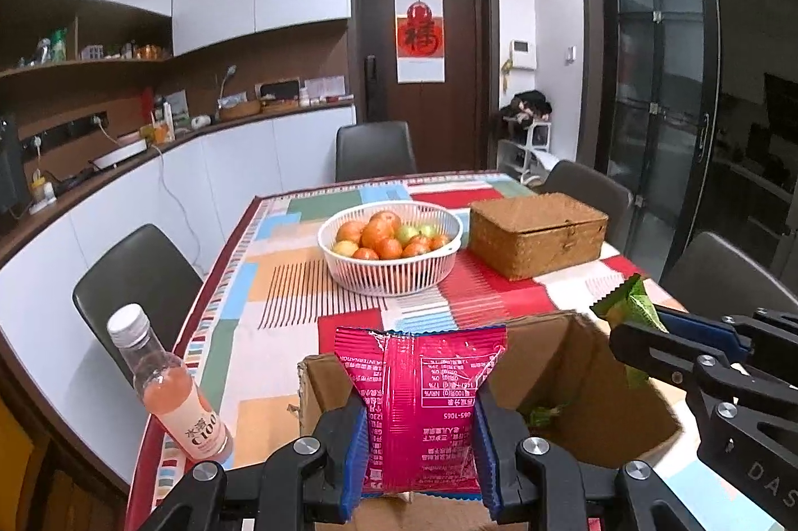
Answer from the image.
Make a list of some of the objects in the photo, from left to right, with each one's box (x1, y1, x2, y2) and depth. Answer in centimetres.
1. dark gray chair: [72, 224, 202, 382]; 64.0 cm
2. white plastic fruit basket: [318, 200, 463, 297]; 52.6 cm
3. orange fruit: [335, 220, 365, 244]; 63.6 cm
4. dark gray chair: [336, 121, 417, 182]; 155.4 cm
5. orange fruit: [360, 219, 393, 250]; 59.9 cm
6. orange fruit: [375, 237, 403, 260]; 53.4 cm
7. green fruit: [395, 225, 420, 247]; 60.3 cm
8. orange fruit: [401, 240, 430, 258]; 54.4 cm
9. brown wicker box: [468, 193, 607, 280]; 53.6 cm
10. white intercom: [510, 40, 537, 70]; 185.1 cm
11. dark gray chair: [540, 159, 633, 250]; 83.0 cm

